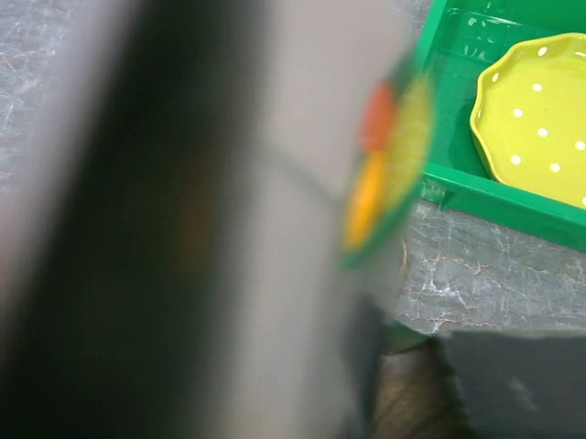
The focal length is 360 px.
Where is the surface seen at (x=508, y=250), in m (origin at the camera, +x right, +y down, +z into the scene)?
(0.171, 0.023, 0.279)

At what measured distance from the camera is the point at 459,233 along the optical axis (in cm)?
28.6

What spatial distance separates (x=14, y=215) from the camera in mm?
315

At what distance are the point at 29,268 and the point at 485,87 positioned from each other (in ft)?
1.375

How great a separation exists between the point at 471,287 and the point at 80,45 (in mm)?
452

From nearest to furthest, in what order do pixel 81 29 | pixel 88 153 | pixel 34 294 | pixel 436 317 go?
1. pixel 436 317
2. pixel 34 294
3. pixel 88 153
4. pixel 81 29

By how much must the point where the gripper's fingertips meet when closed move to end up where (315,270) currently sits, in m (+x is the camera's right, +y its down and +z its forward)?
(0.020, 0.017, 0.125)

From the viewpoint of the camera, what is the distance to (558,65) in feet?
1.053

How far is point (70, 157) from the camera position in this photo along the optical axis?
0.333 metres

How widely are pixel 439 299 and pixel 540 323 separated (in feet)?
0.238

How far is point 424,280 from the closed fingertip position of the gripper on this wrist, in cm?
16.5

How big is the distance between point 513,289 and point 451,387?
282 millimetres

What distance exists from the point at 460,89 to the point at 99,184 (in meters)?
0.344

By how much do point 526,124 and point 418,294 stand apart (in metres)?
0.177

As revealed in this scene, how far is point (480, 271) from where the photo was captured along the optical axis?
0.901 ft

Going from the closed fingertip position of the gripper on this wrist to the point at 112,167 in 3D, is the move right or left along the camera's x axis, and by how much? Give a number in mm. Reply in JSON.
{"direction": "left", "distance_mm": 160}

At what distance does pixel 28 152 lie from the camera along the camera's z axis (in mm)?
338

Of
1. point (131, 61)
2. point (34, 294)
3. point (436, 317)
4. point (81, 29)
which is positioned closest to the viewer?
point (436, 317)

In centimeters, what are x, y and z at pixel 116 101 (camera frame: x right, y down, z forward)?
(-17.3, -11.8, 35.2)

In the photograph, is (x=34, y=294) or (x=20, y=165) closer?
(x=34, y=294)

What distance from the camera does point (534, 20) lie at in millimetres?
347

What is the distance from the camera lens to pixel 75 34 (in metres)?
0.390

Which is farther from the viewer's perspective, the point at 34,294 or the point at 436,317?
the point at 34,294

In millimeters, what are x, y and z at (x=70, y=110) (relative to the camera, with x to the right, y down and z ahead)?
(-219, -110, 353)

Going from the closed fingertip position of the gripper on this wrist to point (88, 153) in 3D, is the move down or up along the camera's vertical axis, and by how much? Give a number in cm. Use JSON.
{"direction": "up", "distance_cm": 8.4}

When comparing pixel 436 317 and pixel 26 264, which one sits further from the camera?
pixel 26 264

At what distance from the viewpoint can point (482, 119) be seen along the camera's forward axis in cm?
30.4
